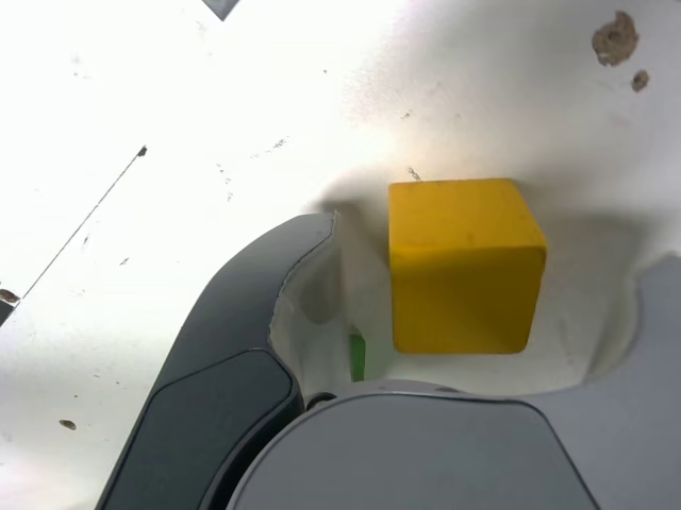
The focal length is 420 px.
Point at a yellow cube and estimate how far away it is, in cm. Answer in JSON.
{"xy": [466, 239], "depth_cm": 10.6}
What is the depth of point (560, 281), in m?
0.157
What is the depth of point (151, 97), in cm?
13.1
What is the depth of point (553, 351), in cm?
17.8
